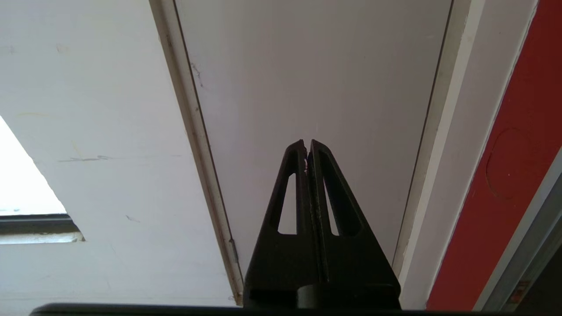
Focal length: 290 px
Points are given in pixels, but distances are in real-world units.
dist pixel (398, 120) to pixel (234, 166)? Looks like 40.9 centimetres.
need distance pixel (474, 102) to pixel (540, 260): Just about 33.7 centimetres.
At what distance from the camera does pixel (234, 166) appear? Approximately 73.6 centimetres.
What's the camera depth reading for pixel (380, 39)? Looks like 55.2 centimetres.
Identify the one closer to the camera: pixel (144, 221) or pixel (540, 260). Pretty sure it's pixel (540, 260).
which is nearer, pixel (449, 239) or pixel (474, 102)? Pixel (474, 102) is nearer.
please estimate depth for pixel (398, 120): The camera is 64.3 centimetres from pixel (398, 120).
